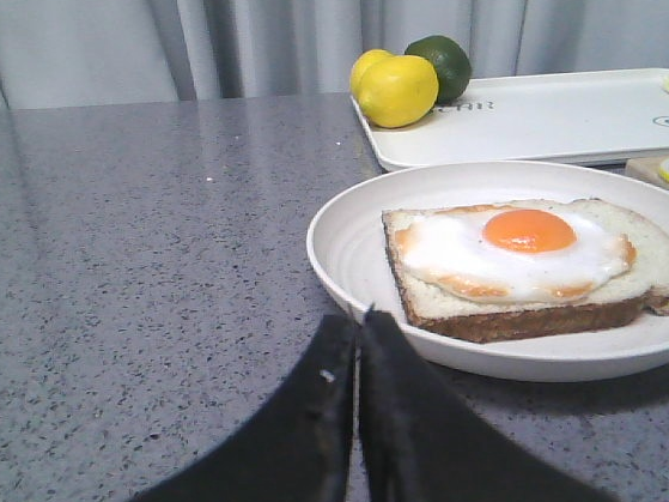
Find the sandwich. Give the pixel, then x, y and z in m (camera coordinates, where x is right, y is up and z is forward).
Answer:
(533,265), at (0.087, -0.006, 0.257)

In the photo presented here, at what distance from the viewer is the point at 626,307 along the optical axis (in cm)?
24.3

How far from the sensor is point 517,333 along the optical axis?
243 millimetres

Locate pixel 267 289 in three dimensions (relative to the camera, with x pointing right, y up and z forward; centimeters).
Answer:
(-3.4, -1.9, 30.0)

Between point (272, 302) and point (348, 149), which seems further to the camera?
point (348, 149)

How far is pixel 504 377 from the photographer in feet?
0.686

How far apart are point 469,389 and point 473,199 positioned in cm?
16.5

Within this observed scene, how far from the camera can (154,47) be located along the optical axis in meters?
0.659

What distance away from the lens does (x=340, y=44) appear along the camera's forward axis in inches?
26.65

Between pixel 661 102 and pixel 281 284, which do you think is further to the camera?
pixel 661 102

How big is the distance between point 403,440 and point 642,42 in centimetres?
80.4

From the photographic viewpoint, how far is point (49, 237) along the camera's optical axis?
14.78 inches

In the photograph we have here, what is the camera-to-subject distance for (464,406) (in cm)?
8.2

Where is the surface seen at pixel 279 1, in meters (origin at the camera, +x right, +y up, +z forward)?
(-0.064, 0.291, 0.674)

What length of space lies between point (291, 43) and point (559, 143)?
36.7 centimetres

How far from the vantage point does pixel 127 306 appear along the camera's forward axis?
29.6 centimetres

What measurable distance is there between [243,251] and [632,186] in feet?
0.731

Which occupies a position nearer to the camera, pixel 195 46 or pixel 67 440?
pixel 67 440
